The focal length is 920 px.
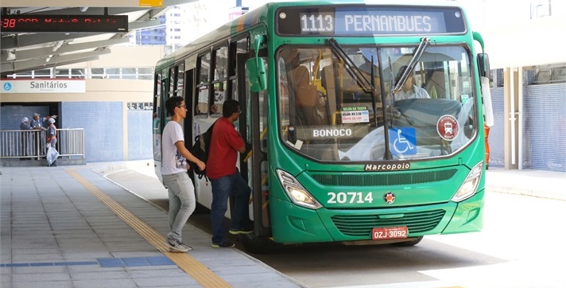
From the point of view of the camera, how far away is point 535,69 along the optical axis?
24.8m

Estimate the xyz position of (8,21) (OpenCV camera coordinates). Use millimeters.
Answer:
(-5517, -2467, 18484)

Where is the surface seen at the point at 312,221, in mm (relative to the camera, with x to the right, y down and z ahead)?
(303, 809, 9609)

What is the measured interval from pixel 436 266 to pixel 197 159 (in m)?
2.88

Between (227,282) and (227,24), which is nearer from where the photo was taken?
(227,282)

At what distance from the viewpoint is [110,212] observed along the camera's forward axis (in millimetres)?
15367

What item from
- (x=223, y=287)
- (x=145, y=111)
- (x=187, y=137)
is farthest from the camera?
(x=145, y=111)

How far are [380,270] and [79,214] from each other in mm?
6724

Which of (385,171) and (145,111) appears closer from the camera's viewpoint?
(385,171)

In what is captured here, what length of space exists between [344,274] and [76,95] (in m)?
27.5

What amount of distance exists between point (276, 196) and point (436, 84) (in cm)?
213

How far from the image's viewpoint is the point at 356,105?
9.77 m

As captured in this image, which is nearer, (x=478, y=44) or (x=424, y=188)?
(x=424, y=188)

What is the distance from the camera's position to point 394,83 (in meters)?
9.84

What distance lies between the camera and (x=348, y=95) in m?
9.79

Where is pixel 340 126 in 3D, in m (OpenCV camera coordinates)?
(0.61, -0.18, 9.73)

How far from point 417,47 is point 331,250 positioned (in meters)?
3.05

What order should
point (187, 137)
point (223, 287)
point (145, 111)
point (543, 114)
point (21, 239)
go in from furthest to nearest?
point (145, 111)
point (543, 114)
point (187, 137)
point (21, 239)
point (223, 287)

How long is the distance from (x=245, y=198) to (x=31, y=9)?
508 inches

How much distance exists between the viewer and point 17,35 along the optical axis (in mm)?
25094

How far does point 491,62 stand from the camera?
2591 centimetres

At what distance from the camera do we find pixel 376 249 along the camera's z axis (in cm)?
1168

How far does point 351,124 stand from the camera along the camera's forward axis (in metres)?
9.75
